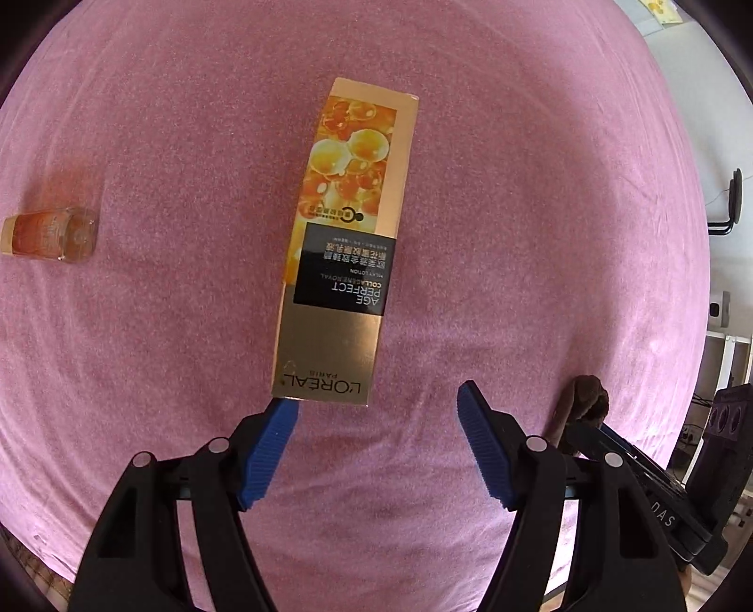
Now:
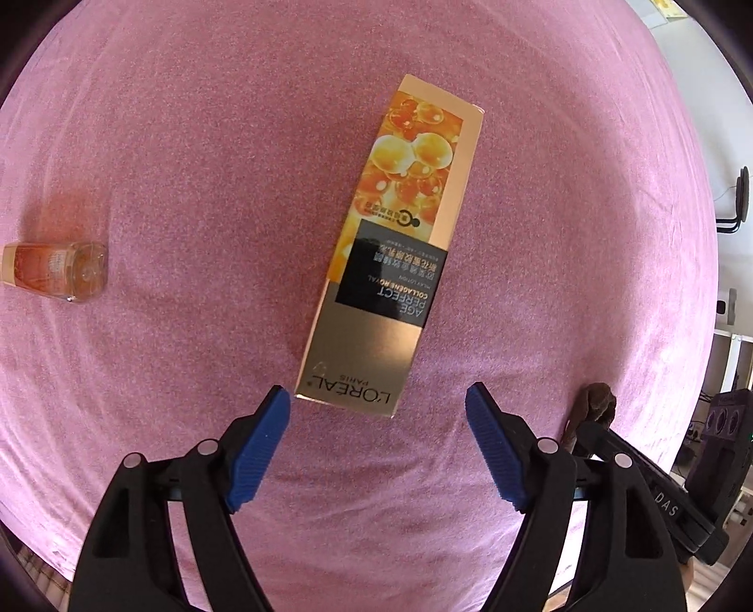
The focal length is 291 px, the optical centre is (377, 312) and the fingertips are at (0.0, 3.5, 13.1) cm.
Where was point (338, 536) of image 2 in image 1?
[303, 517]
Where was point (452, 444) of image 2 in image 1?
[421, 417]
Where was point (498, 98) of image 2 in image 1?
[465, 82]
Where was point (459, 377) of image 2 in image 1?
[425, 344]
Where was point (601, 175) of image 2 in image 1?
[575, 156]
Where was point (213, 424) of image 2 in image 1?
[179, 383]
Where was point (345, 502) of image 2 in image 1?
[308, 475]
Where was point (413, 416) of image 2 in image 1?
[377, 383]
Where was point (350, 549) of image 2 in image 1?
[317, 533]
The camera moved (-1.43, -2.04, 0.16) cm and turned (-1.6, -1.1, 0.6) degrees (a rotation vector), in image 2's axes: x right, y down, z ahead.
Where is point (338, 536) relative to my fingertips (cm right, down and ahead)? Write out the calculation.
Same point in image 1: (303, 517)
Lens distortion: too large to triangulate
Depth ≈ 13.3 cm
Right of the camera ≈ -2.3 cm
Down from the camera ≈ 13.3 cm
Offset = (right, down, depth) - fingertips = (-2.3, 13.3, 13.3) - (0.0, 3.5, 13.1) = (-2.3, 9.8, 0.2) cm
Would the fingertips close on that exact spot? no
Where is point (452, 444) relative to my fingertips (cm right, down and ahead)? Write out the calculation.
Same point in image 1: (421, 417)
Lens distortion: too large to triangulate
Depth ≈ 13.9 cm
Right of the camera ≈ 4.0 cm
Down from the camera ≈ 7.0 cm
Offset = (right, down, depth) - fingertips = (4.0, 7.0, 13.9) - (0.0, 3.5, 13.1) = (4.0, 3.5, 0.8) cm
Would the fingertips close on that exact spot? no
